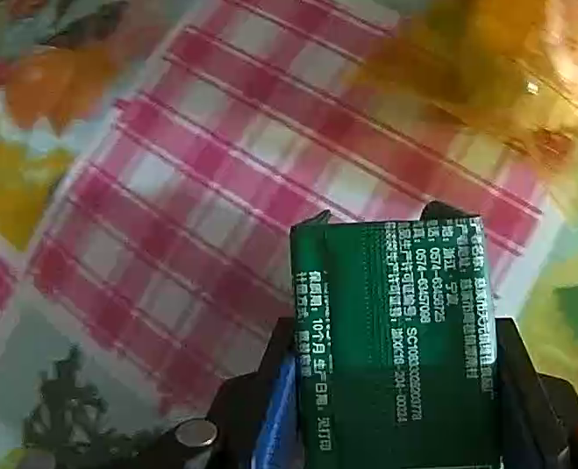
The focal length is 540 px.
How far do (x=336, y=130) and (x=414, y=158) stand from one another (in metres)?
0.023

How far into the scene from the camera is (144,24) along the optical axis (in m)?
0.166

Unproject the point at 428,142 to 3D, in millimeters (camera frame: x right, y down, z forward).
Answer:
(38, -25, 142)

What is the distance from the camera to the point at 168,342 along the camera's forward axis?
144mm

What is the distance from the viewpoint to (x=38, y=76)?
6.70 inches

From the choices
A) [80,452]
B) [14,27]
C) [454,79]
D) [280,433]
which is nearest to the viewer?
[280,433]

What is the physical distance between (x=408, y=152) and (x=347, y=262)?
0.163 feet

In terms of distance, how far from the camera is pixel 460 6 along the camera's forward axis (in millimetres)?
110

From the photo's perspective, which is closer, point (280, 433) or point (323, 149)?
point (280, 433)

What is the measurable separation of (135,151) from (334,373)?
0.093m

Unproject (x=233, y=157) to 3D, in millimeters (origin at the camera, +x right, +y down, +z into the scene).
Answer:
(-16, -22, 151)

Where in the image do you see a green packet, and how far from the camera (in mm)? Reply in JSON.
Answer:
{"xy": [397, 381], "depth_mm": 100}

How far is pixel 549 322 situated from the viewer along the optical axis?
0.128 metres

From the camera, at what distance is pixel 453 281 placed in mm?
101

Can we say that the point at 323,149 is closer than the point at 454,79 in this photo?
No

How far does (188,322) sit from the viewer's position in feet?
0.474

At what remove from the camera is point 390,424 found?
9.9 cm

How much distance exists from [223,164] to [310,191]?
0.027m
